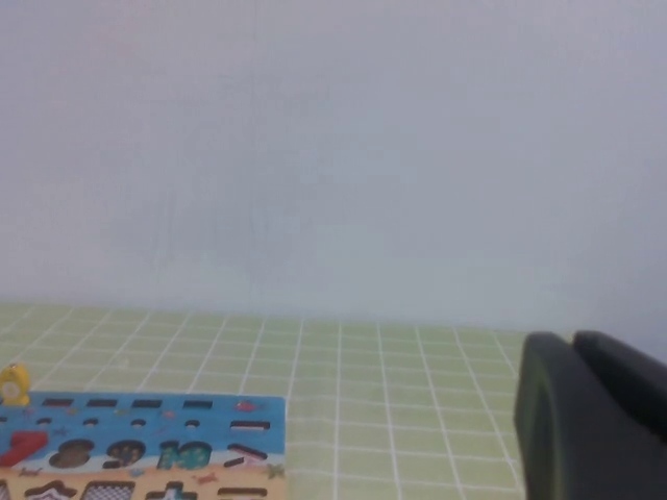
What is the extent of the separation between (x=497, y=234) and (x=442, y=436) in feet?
0.834

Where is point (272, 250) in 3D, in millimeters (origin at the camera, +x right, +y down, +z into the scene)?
(-57, -7, 681)

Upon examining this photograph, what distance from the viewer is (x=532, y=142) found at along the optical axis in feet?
2.079

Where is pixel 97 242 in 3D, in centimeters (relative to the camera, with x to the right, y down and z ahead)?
(-24.9, -1.6, 69.1)

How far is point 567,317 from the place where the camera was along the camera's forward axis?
0.689m

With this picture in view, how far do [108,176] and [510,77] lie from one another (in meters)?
0.420

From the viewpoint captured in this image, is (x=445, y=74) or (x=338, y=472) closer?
(x=338, y=472)

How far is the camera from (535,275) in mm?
677

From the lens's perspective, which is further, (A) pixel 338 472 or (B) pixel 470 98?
(B) pixel 470 98

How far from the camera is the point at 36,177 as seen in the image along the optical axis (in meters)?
0.673

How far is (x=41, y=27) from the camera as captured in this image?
0.622 m

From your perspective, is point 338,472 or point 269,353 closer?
point 338,472

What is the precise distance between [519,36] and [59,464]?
0.531 m

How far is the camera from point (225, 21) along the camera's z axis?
0.608 m

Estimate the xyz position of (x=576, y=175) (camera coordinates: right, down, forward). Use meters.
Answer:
(0.255, -0.083, 0.643)

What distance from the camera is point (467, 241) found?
2.191ft

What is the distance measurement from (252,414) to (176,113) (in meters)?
0.322

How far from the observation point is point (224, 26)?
0.610 m

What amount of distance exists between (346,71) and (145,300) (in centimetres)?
33.3

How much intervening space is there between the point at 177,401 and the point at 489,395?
0.878 ft

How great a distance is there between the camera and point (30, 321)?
67.3 cm
